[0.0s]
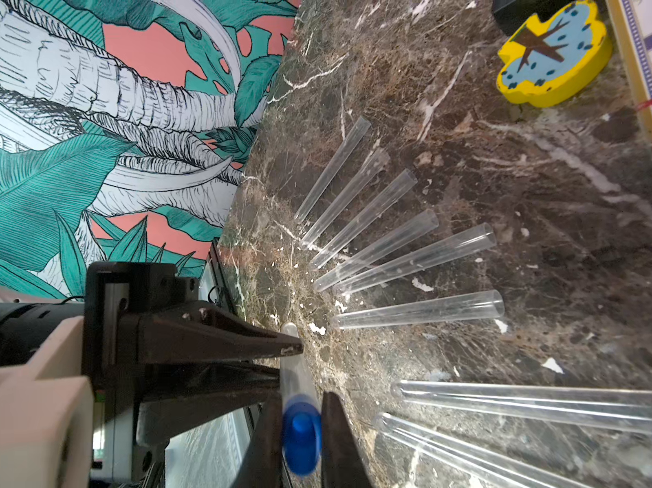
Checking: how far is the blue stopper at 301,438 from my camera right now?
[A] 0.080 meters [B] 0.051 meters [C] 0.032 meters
A
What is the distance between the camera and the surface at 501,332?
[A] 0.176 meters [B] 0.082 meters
A
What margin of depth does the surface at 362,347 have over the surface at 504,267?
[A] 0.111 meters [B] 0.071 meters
B
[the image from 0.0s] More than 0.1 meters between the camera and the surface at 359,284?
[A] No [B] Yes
B
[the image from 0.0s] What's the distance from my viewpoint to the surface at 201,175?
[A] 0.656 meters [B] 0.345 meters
A
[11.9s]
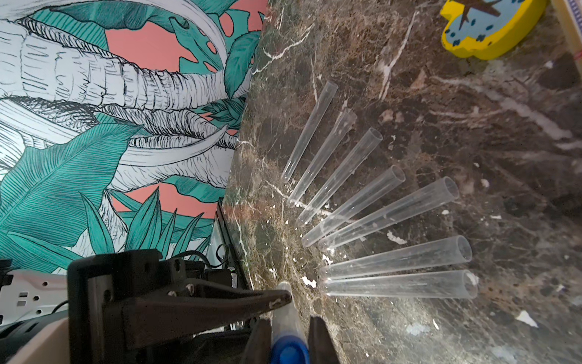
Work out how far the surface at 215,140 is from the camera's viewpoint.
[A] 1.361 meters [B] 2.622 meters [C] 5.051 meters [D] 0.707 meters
D
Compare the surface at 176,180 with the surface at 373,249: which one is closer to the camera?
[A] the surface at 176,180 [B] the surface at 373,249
B
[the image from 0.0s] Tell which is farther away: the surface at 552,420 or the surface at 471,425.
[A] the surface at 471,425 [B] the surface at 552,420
A
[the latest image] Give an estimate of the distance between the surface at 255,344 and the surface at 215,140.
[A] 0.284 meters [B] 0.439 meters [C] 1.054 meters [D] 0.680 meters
D
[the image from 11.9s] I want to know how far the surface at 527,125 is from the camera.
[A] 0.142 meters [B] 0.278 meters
A
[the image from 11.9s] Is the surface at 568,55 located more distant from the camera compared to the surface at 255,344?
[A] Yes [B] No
A
